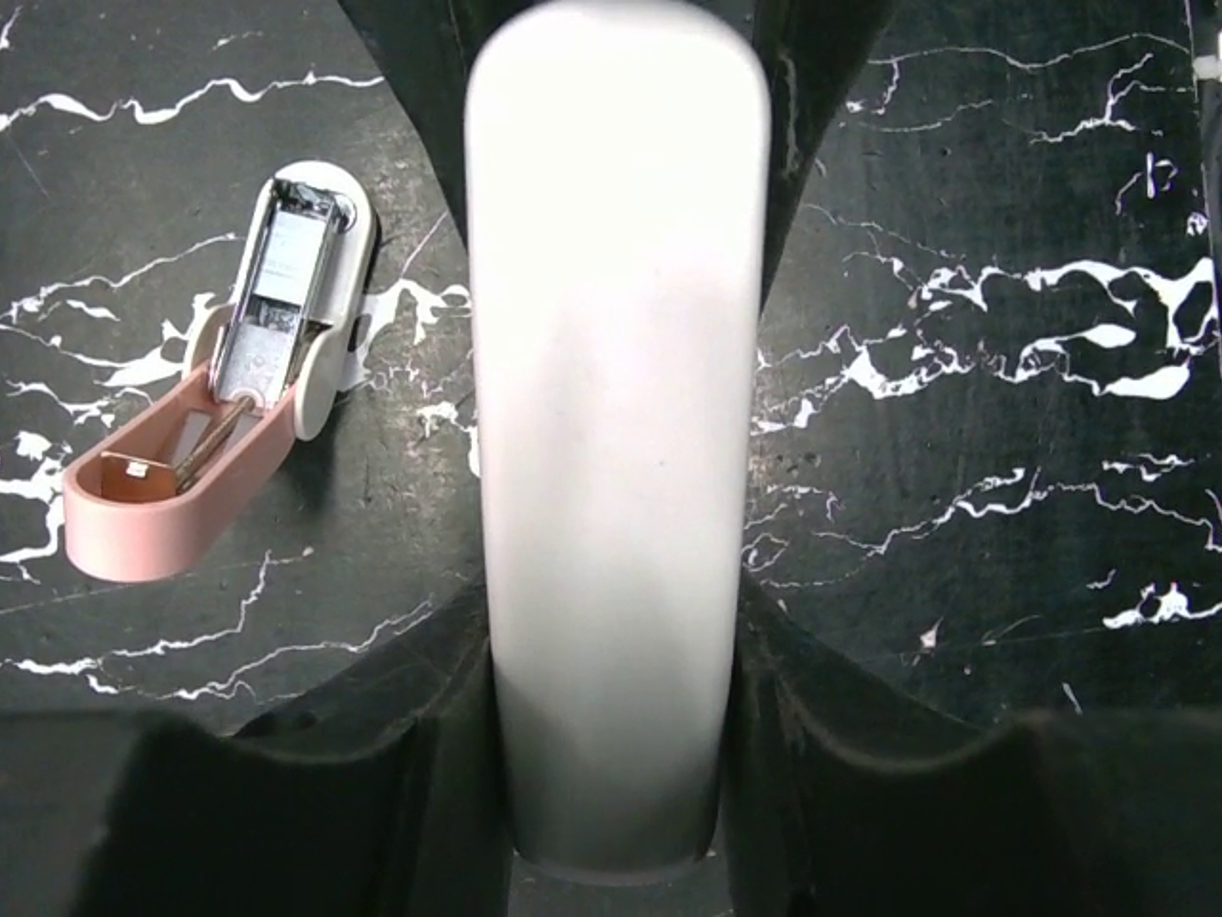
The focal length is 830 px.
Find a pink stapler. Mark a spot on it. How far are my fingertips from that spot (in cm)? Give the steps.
Where the fingertips would meet: pixel (619, 565), depth ≈ 14.9 cm
Pink stapler: pixel (172, 476), depth ≈ 14.3 cm
Forward = object depth − fingertip depth = 14.3 − 14.9 = -0.6 cm
Right of the fingertips ≈ -7.8 cm
Down from the fingertips ≈ -1.6 cm
Straight-line distance = √(forward² + right² + down²) = √((-0.6)² + (-7.8)² + (-1.6)²) = 8.0 cm
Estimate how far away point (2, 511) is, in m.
0.197
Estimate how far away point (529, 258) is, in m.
0.077
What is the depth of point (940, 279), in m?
0.226
